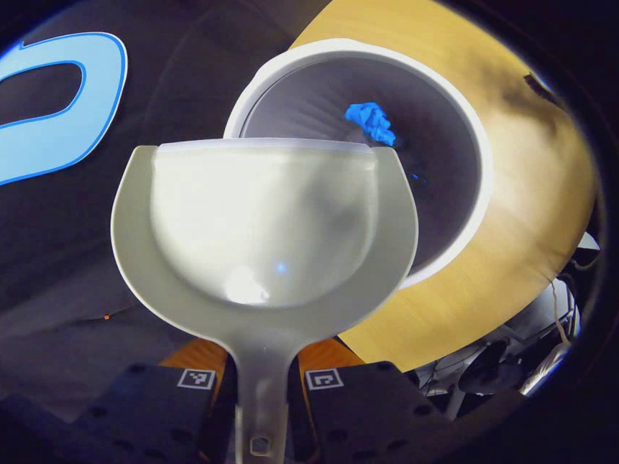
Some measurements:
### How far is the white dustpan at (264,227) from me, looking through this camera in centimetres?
15.2 centimetres.

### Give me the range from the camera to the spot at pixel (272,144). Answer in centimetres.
14.9 centimetres.

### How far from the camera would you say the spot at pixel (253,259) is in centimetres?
14.9 centimetres.

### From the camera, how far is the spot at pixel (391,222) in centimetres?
15.6 centimetres.

